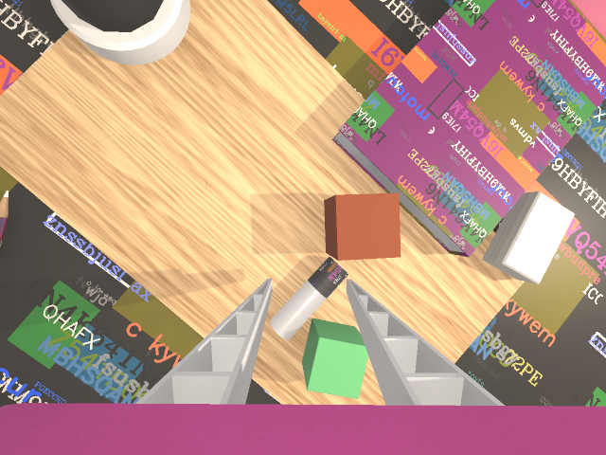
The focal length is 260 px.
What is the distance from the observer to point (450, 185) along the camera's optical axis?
0.670ft

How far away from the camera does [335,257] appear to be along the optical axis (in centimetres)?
18.3

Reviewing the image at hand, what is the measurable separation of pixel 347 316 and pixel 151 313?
16.0 cm

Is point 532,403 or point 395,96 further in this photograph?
point 532,403

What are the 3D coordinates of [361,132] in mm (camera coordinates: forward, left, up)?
(196, -44, 71)

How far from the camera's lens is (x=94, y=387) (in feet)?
0.677

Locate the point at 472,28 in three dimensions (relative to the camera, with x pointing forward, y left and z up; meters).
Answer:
(0.203, -0.131, 0.154)

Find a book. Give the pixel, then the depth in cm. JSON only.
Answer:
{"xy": [478, 113], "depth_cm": 20.5}

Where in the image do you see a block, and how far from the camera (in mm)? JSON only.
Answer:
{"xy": [363, 226], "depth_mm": 178}

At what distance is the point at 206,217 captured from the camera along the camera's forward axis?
210 millimetres

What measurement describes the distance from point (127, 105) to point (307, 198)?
156mm

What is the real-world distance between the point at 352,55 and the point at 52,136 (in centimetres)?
24.4

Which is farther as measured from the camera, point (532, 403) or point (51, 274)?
point (532, 403)

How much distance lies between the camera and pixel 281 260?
8.54 inches

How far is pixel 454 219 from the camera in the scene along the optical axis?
0.205 m

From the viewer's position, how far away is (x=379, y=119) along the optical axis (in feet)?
0.648

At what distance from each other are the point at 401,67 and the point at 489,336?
0.242 metres

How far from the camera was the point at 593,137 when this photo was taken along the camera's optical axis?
0.803 feet

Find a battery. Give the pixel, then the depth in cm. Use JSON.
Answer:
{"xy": [308, 299], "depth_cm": 19.9}

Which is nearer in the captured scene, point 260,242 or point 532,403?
point 260,242
